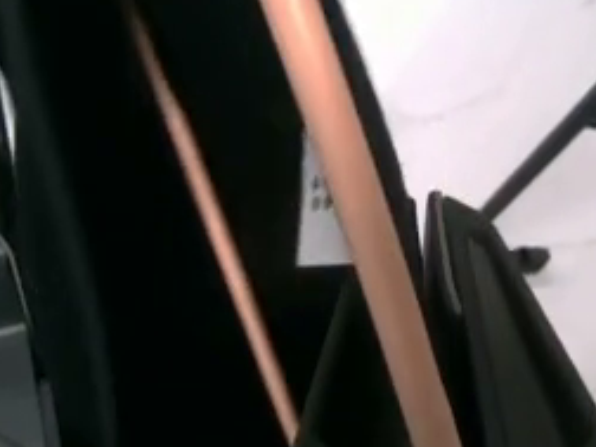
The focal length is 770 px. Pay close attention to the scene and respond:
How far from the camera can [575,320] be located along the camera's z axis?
124.4 cm

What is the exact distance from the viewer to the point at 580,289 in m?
1.272

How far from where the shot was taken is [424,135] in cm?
133.0

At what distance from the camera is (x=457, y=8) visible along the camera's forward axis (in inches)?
57.68

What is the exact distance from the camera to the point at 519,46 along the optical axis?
1.459 meters

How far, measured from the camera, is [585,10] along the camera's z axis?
153.5 centimetres

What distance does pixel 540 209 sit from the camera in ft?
4.333

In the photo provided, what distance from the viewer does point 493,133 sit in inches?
53.72

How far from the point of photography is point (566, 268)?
1.283 m
